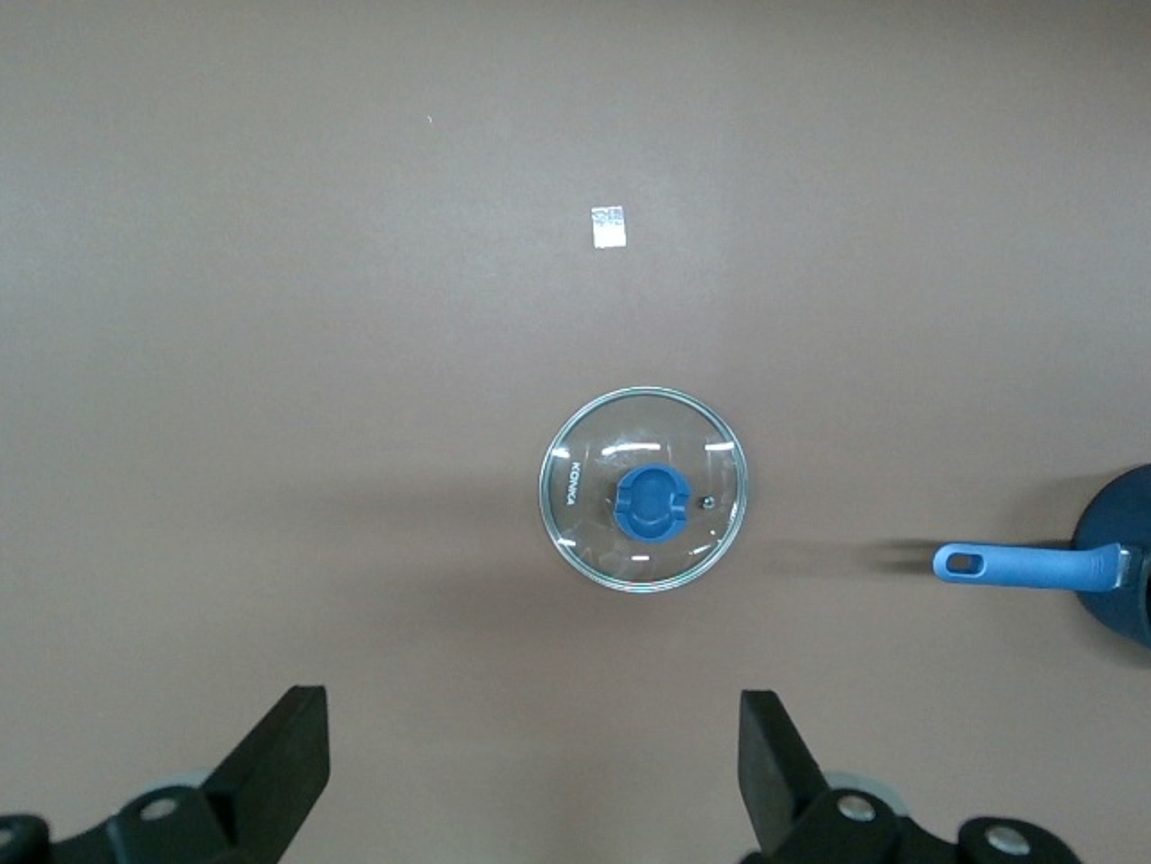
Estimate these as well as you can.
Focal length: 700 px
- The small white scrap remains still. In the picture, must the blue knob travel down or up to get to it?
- up
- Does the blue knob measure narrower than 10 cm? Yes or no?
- yes
